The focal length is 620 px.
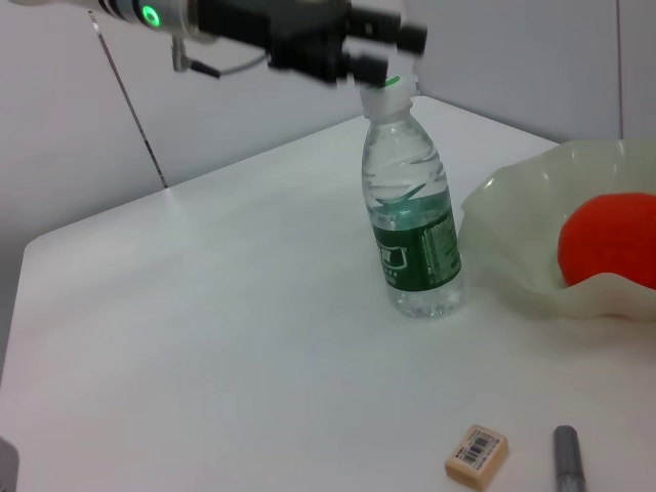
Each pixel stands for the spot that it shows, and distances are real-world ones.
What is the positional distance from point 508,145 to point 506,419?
1.346ft

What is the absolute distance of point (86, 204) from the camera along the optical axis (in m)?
0.839

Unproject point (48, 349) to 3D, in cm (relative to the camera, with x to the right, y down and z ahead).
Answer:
(-25.9, 9.2, 56.7)

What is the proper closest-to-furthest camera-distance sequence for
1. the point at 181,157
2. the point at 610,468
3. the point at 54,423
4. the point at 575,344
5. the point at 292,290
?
1. the point at 610,468
2. the point at 575,344
3. the point at 54,423
4. the point at 292,290
5. the point at 181,157

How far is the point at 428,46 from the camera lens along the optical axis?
0.857 metres

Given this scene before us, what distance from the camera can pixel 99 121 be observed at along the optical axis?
80.3cm

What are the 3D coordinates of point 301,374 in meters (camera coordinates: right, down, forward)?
(-0.024, 0.092, 0.449)

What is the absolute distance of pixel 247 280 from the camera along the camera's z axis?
58.6 centimetres

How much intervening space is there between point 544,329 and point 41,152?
65.4cm

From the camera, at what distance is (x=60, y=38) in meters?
0.748

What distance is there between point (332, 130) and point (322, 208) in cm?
25.1

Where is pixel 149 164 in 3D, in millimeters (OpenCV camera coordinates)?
(-252, -113, 847)

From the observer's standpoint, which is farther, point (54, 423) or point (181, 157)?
point (181, 157)

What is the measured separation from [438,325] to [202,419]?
182 millimetres

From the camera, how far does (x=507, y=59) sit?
0.707 meters

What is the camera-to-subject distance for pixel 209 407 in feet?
1.454

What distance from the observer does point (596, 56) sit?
582 mm

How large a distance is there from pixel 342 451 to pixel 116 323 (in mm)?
291

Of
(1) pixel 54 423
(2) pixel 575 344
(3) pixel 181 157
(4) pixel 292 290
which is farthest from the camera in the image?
(3) pixel 181 157

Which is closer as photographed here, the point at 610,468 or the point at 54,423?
the point at 610,468

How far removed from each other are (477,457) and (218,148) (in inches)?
25.18

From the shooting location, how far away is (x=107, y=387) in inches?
19.44

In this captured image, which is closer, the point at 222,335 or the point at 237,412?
the point at 237,412
